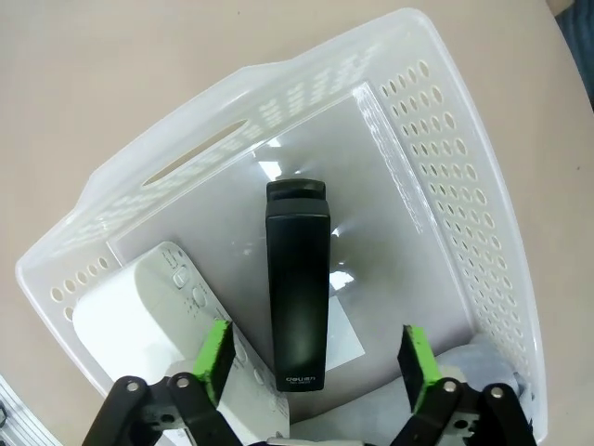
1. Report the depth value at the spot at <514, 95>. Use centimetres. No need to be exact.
18 cm
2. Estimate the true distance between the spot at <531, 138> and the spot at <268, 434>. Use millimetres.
254 mm
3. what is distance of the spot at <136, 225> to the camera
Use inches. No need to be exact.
8 in
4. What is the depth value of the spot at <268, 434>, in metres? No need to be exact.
0.17 m
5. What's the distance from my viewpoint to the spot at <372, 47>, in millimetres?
120 mm
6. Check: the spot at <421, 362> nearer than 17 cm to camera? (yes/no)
Yes
